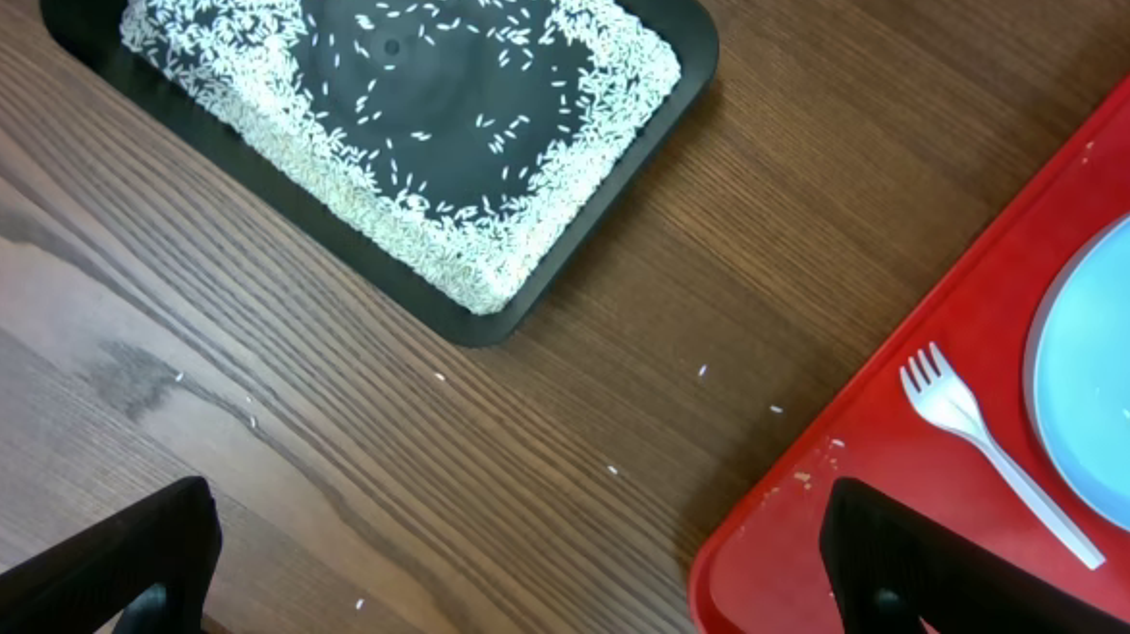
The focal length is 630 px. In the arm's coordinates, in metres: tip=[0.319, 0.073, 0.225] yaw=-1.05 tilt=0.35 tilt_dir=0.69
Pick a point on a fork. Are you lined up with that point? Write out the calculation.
Fork: at (938, 392)
Going straight down, the gripper lands at: (552, 302)
Gap right in the picture ≈ 0.197 m
Gap up in the picture ≈ -0.042 m
Picture right, in the arm's axes = (cos(yaw), sin(yaw)) = (cos(-1.05), sin(-1.05)) = (0.498, -0.867)
Picture up, in the arm's axes = (-sin(yaw), cos(yaw)) = (0.867, 0.498)
Move = gap right × picture right + gap up × picture up = 0.197 × (0.498, -0.867) + (-0.042) × (0.867, 0.498) = (0.062, -0.192) m
New position = tip + move = (0.319, 0.073) + (0.062, -0.192) = (0.381, -0.119) m
Distance to move = √(0.062² + (-0.192)²) = 0.202 m
Lined up (within 0.02 m)? 0.202 ≥ 0.02, so no
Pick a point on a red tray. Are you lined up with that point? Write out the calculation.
Red tray: at (758, 592)
Going straight down, the gripper lands at: (552, 302)
Gap right in the picture ≈ 0.116 m
Gap up in the picture ≈ -0.160 m
Picture right, in the arm's axes = (cos(yaw), sin(yaw)) = (cos(-1.05), sin(-1.05)) = (0.498, -0.867)
Picture up, in the arm's axes = (-sin(yaw), cos(yaw)) = (0.867, 0.498)
Move = gap right × picture right + gap up × picture up = 0.116 × (0.498, -0.867) + (-0.160) × (0.867, 0.498) = (-0.081, -0.180) m
New position = tip + move = (0.319, 0.073) + (-0.081, -0.180) = (0.238, -0.107) m
Distance to move = √((-0.081)² + (-0.180)²) = 0.197 m
Lined up (within 0.02 m)? 0.197 ≥ 0.02, so no
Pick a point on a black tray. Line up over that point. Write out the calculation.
Black tray: at (72, 4)
Going straight down, the gripper lands at: (552, 302)
Gap right in the picture ≈ -0.230 m
Gap up in the picture ≈ 0.144 m
Picture right, in the arm's axes = (cos(yaw), sin(yaw)) = (cos(-1.05), sin(-1.05)) = (0.498, -0.867)
Picture up, in the arm's axes = (-sin(yaw), cos(yaw)) = (0.867, 0.498)
Move = gap right × picture right + gap up × picture up = -0.230 × (0.498, -0.867) + 0.144 × (0.867, 0.498) = (0.010, 0.271) m
New position = tip + move = (0.319, 0.073) + (0.010, 0.271) = (0.329, 0.344) m
Distance to move = √(0.010² + 0.271²) = 0.271 m
Lined up before moving (within 0.02 m)? 0.271 ≥ 0.02, so no
